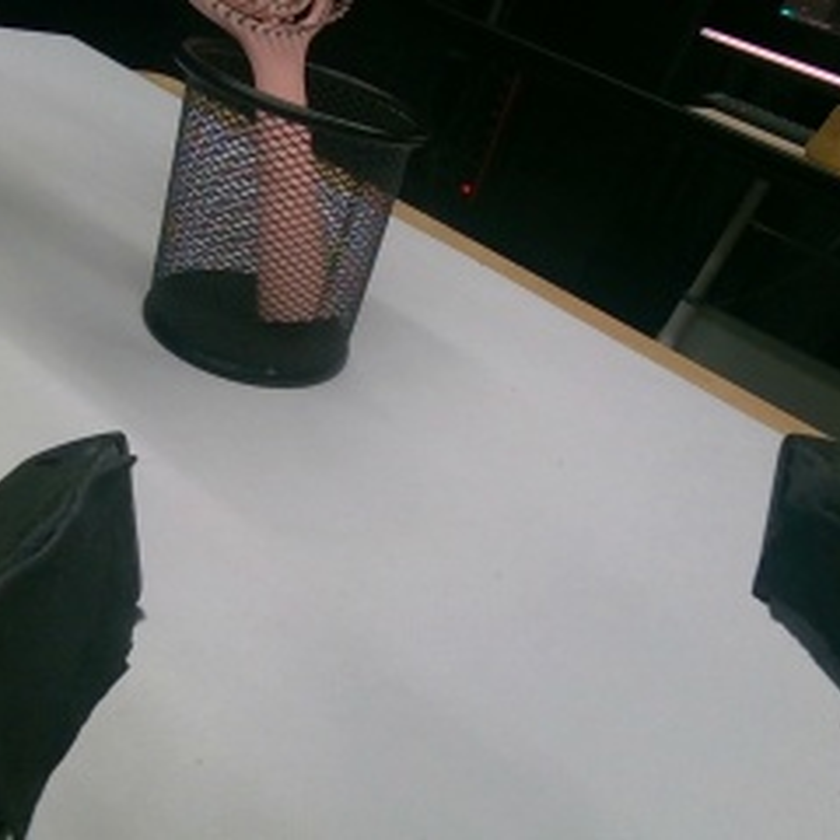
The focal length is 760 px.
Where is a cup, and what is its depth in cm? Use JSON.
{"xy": [218, 211], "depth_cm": 25.0}
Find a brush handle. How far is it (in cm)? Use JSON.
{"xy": [267, 43], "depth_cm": 27.1}
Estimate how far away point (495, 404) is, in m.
0.329
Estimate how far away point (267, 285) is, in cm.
26.1
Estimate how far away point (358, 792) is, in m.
0.163
